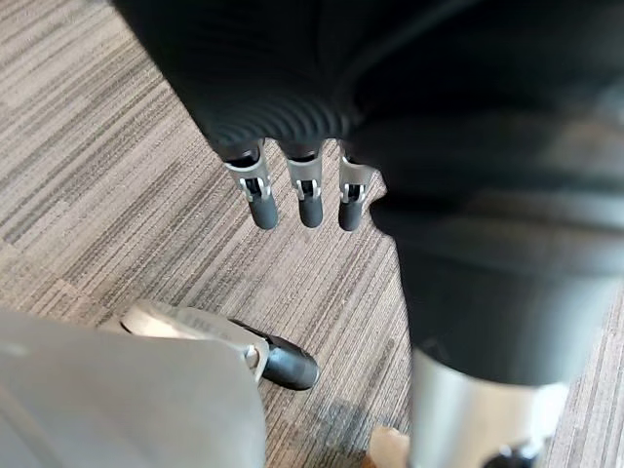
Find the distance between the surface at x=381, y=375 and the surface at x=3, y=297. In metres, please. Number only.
0.577

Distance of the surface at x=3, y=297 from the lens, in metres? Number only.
0.411

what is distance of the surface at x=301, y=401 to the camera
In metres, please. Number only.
0.463

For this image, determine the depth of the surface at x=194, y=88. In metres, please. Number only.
0.060

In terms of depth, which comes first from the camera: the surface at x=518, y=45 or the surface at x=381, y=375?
surface at x=518, y=45

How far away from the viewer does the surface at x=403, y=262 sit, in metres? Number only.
0.061

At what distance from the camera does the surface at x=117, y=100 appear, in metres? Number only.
0.524

